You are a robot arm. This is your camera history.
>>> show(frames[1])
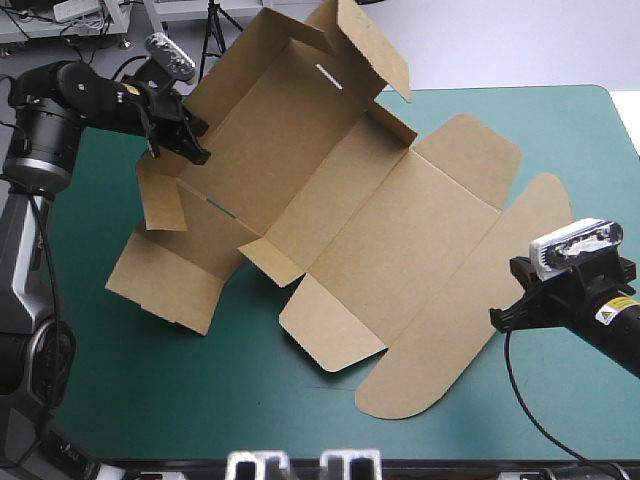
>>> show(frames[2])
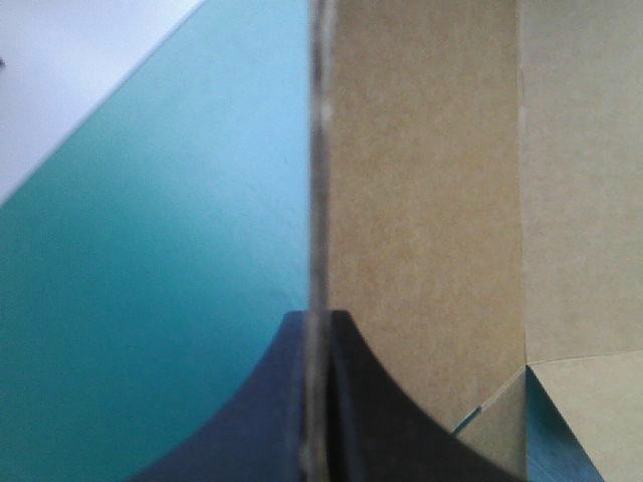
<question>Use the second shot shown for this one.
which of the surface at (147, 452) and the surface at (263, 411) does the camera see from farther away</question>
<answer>surface at (147, 452)</answer>
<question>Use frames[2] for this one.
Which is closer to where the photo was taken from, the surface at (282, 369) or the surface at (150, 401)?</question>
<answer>surface at (282, 369)</answer>
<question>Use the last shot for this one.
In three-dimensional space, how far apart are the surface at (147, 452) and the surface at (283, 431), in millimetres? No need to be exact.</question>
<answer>328</answer>
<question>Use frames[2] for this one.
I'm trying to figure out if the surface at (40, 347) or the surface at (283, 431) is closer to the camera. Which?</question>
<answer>surface at (283, 431)</answer>
